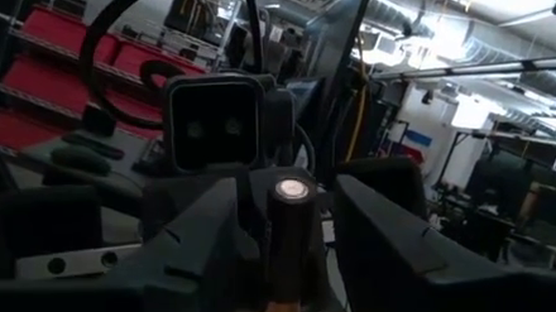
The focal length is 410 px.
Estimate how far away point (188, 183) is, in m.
0.165
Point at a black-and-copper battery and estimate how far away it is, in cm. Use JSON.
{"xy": [292, 195], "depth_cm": 9.7}
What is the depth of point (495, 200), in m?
4.191
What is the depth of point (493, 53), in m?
4.330
